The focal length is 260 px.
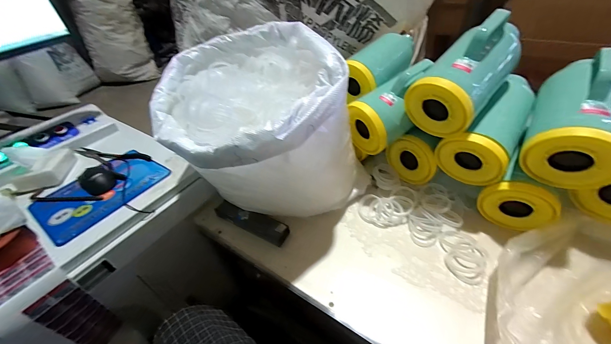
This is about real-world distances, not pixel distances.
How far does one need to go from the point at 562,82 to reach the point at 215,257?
951 millimetres

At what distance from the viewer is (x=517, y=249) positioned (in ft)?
1.634

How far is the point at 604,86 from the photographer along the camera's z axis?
43.1 centimetres

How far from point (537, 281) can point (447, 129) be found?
0.347 metres

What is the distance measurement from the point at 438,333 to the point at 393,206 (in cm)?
26.3

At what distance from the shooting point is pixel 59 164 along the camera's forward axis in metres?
0.618

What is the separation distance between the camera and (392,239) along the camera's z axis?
23.14 inches

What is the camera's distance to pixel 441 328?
45.6 cm

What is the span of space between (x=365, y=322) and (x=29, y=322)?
574 mm

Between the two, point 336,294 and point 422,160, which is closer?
point 336,294

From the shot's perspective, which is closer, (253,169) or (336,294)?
(253,169)

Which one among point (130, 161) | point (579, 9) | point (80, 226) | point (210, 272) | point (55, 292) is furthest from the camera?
point (579, 9)

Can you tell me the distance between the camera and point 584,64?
49.9 cm

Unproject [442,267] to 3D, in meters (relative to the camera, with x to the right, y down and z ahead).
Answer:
(0.281, 0.196, 0.530)

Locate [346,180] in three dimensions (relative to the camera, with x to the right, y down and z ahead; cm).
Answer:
(9.8, 2.0, 61.6)

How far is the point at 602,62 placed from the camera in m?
0.439

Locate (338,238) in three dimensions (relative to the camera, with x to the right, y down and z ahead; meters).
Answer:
(0.076, 0.153, 0.600)

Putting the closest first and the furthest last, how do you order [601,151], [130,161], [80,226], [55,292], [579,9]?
[601,151] → [55,292] → [80,226] → [130,161] → [579,9]

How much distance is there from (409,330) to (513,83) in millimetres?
562

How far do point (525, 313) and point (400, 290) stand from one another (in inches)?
8.31

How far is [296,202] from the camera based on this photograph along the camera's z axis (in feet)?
1.906

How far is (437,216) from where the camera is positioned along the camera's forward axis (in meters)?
0.594
